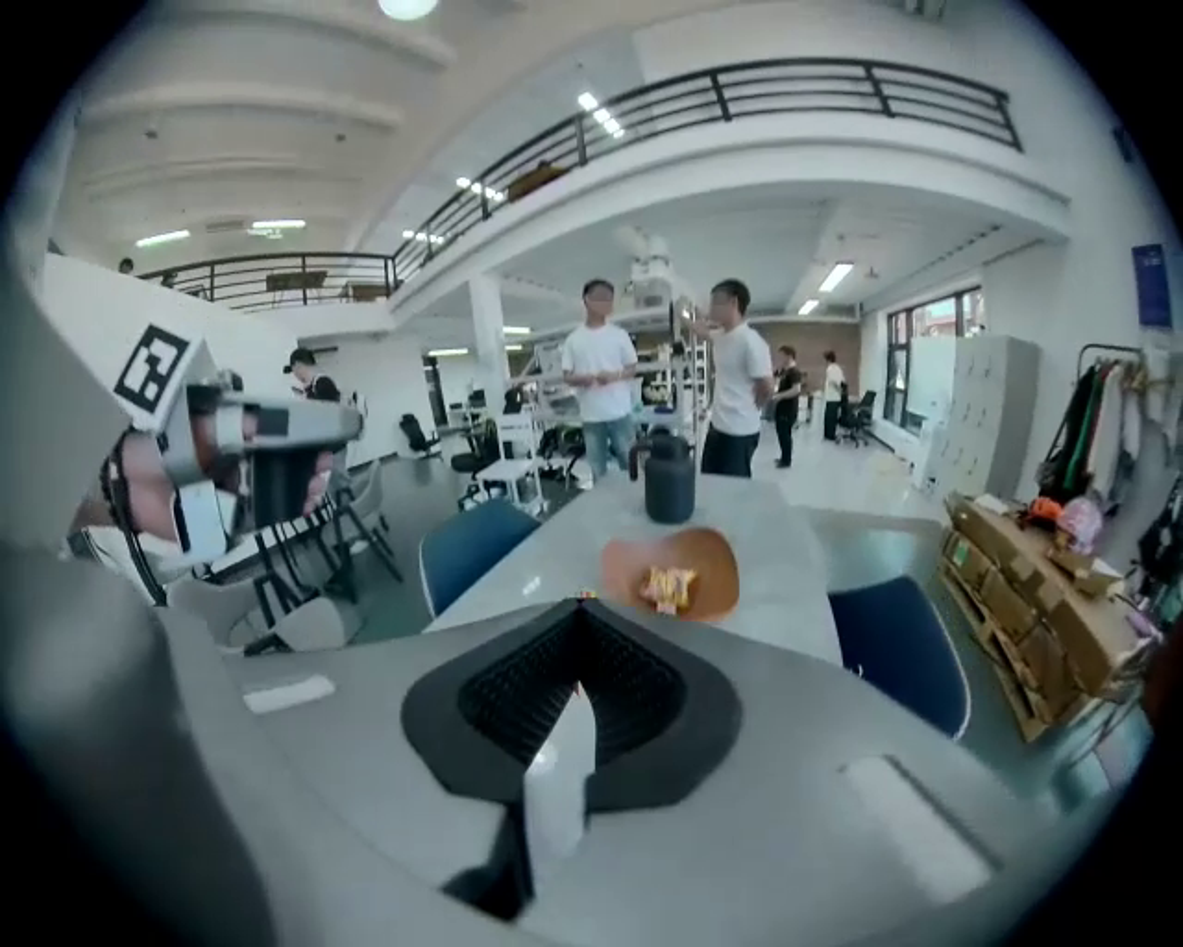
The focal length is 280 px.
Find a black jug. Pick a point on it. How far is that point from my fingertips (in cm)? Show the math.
Where the fingertips would meet: at (568, 596), depth ≈ 10.7 cm
Black jug: at (670, 478), depth ≈ 67.6 cm
Ahead = object depth - fingertip depth = 67.6 - 10.7 = 56.9 cm
Right of the fingertips ≈ 21.6 cm
Down from the fingertips ≈ -2.0 cm
Distance = sqrt(ahead^2 + right^2 + down^2) = sqrt(56.9^2 + 21.6^2 + (-2.0)^2) = 60.9 cm
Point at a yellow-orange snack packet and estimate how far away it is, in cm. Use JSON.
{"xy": [670, 587], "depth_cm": 45.8}
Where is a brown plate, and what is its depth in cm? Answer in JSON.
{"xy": [710, 563], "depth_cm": 48.9}
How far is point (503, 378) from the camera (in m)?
3.010
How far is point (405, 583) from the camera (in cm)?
162.5
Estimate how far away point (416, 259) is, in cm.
354.1
